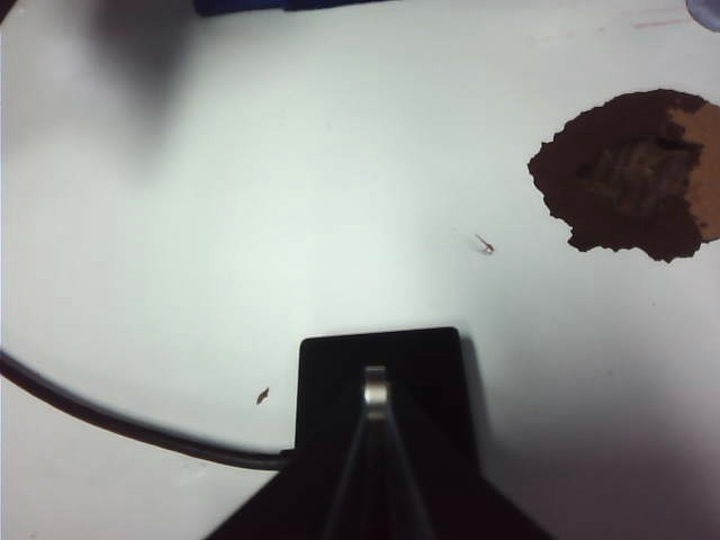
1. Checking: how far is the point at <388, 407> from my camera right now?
9.0 cm.
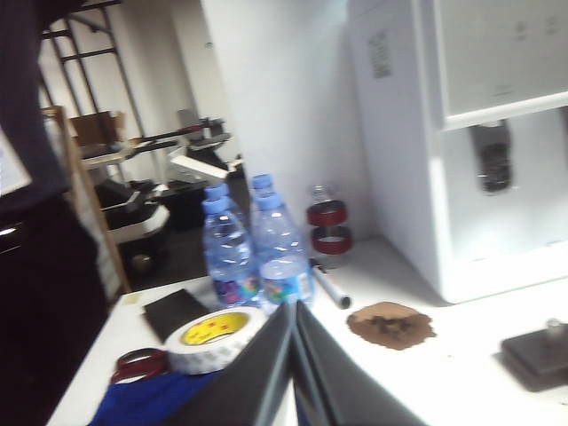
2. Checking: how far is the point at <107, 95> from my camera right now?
408.2 cm.
